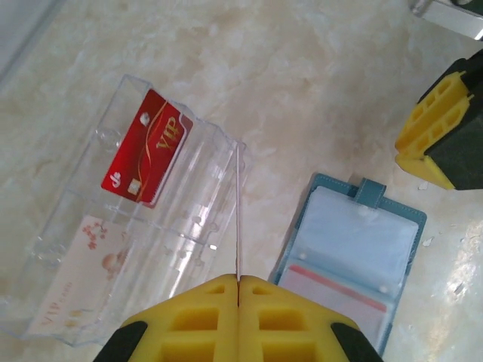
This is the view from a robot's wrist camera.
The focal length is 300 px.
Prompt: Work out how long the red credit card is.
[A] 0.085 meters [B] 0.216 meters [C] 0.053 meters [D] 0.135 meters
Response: [A]

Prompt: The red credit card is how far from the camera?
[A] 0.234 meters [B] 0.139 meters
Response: [A]

